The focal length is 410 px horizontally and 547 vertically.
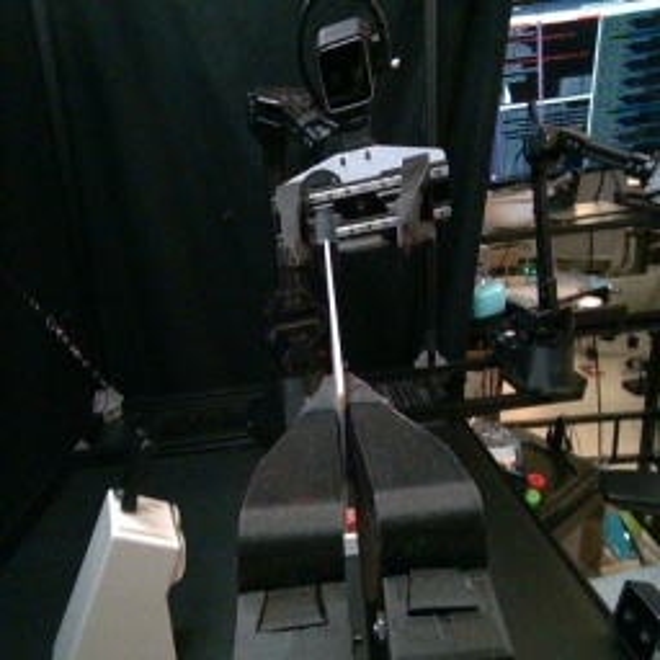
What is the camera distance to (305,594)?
7.2 centimetres

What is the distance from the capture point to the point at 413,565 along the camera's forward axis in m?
0.072
